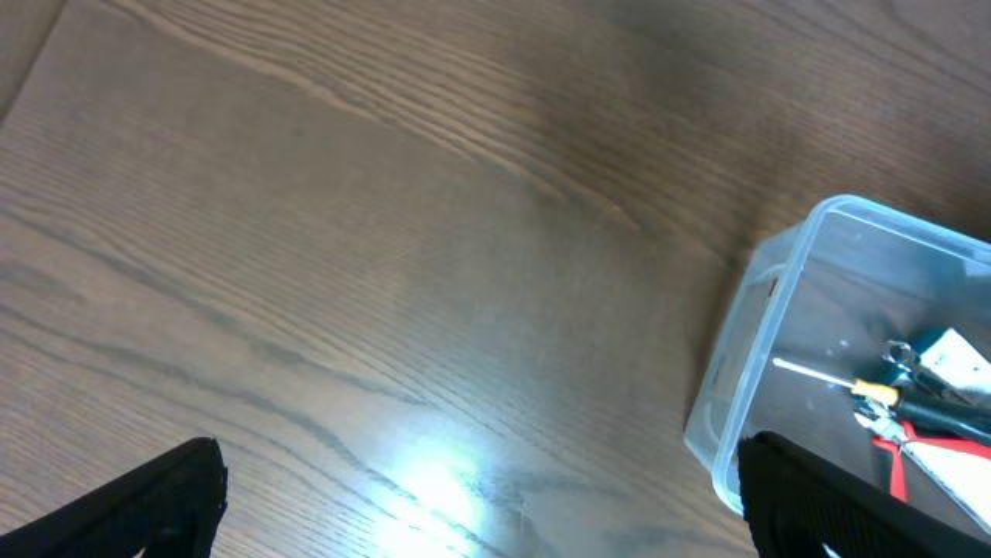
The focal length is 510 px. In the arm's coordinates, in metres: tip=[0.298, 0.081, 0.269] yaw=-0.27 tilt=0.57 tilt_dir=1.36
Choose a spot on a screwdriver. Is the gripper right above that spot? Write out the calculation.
Screwdriver: pixel (926, 411)
Going straight down, the gripper lands at: (511, 366)
Offset right in the image ≈ 0.268 m
Offset up in the image ≈ -0.024 m
Image right, in the arm's axes = (cos(yaw), sin(yaw)) = (cos(-0.27), sin(-0.27)) = (0.964, -0.267)
Image up, in the arm's axes = (-sin(yaw), cos(yaw)) = (0.267, 0.964)
Move = offset right × image right + offset up × image up = 0.268 × (0.964, -0.267) + (-0.024) × (0.267, 0.964) = (0.252, -0.095) m
New position = tip + move = (0.298, 0.081) + (0.252, -0.095) = (0.550, -0.014) m
Length of the move = √(0.252² + (-0.095)²) = 0.269 m
Lined up (within 0.02 m)? 0.269 ≥ 0.02, so no
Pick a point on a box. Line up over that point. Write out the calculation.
Box: pixel (864, 278)
Going straight down, the gripper lands at: (511, 366)
Offset right in the image ≈ 0.256 m
Offset up in the image ≈ 0.066 m
Image right, in the arm's axes = (cos(yaw), sin(yaw)) = (cos(-0.27), sin(-0.27)) = (0.964, -0.267)
Image up, in the arm's axes = (-sin(yaw), cos(yaw)) = (0.267, 0.964)
Move = offset right × image right + offset up × image up = 0.256 × (0.964, -0.267) + 0.066 × (0.267, 0.964) = (0.264, -0.005) m
New position = tip + move = (0.298, 0.081) + (0.264, -0.005) = (0.562, 0.076) m
Length of the move = √(0.264² + (-0.005)²) = 0.264 m
Lined up already (within 0.02 m)? 0.264 ≥ 0.02, so no
